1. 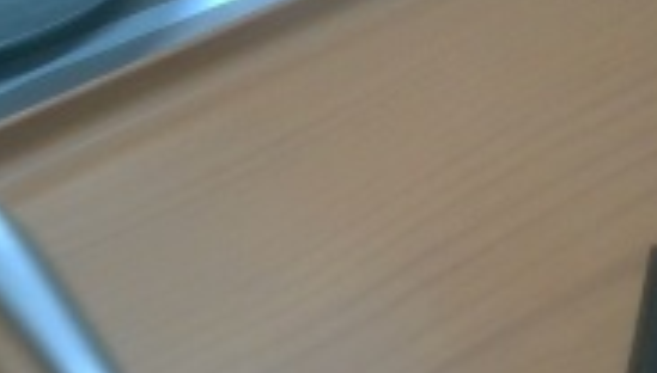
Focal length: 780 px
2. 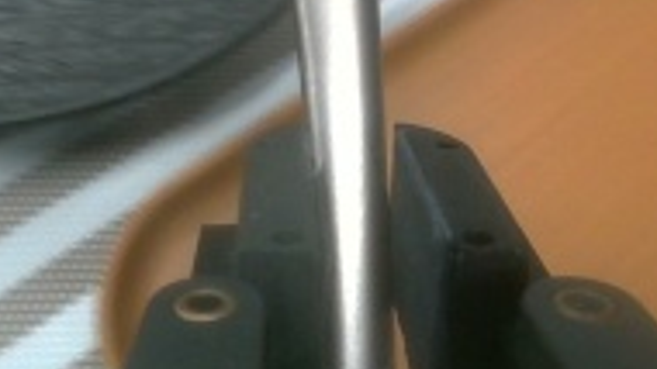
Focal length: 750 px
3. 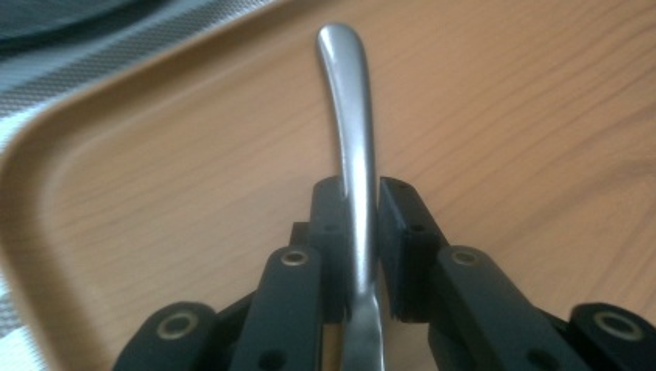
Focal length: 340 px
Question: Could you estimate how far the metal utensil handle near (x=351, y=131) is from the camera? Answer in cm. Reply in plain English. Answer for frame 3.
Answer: The distance between the lens and the metal utensil handle near (x=351, y=131) is 10.4 centimetres.

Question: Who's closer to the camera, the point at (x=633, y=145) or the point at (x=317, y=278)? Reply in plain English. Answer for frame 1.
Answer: Looking at the point at (x=633, y=145) and the point at (x=317, y=278), the camera sits closer to the point at (x=317, y=278).

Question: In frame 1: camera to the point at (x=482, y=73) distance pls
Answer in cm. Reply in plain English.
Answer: The distance between the camera and the point at (x=482, y=73) comes out to 25.2 centimetres.

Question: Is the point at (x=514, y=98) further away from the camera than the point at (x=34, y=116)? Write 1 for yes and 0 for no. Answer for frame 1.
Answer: 1

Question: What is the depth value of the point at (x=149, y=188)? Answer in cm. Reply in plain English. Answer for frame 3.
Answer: Looking through the camera, the point at (x=149, y=188) is about 11.0 centimetres away.

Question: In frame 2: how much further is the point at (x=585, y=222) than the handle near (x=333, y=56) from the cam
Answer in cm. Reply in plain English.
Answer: Relative to the handle near (x=333, y=56), the point at (x=585, y=222) is further back by 8.7 centimetres.

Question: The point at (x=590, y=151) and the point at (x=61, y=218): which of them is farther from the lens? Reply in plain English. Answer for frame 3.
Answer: Between the point at (x=590, y=151) and the point at (x=61, y=218), the greater distance from the camera belongs to the point at (x=590, y=151).

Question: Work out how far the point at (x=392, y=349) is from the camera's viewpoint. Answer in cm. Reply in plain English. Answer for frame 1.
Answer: The point at (x=392, y=349) is at a depth of 18.2 centimetres.

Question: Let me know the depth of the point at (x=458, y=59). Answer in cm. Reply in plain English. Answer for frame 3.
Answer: The distance between the camera and the point at (x=458, y=59) comes out to 14.1 centimetres.

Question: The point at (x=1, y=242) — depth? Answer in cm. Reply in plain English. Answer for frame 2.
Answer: The depth at the point at (x=1, y=242) is 16.6 centimetres.

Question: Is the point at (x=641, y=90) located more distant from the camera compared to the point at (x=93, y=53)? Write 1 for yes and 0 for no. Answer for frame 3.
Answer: 1

